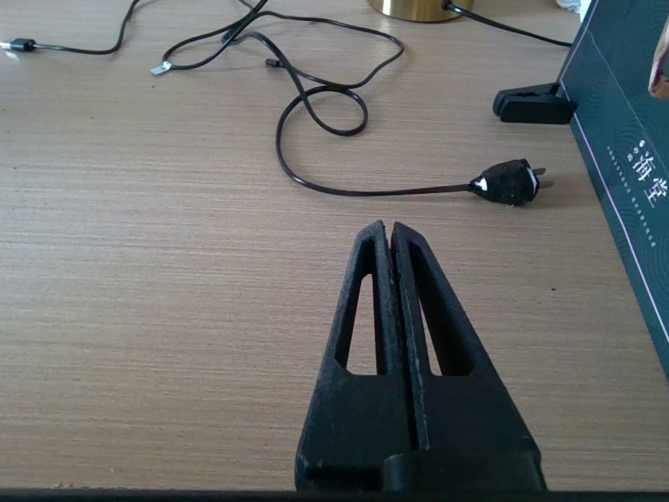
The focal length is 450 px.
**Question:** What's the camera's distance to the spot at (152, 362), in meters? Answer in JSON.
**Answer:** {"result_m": 0.266}

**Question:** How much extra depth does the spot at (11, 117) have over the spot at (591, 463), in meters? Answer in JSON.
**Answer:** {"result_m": 0.158}

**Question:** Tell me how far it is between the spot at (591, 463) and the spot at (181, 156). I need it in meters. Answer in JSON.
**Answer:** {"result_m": 0.351}

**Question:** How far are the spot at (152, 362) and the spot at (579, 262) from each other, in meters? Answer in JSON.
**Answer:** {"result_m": 0.292}

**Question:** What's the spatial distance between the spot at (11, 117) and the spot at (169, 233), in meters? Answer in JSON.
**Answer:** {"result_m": 0.204}

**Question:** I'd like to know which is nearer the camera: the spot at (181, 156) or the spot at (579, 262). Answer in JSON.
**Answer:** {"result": "spot at (579, 262)"}

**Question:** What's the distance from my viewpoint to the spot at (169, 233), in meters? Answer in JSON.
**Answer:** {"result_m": 0.322}

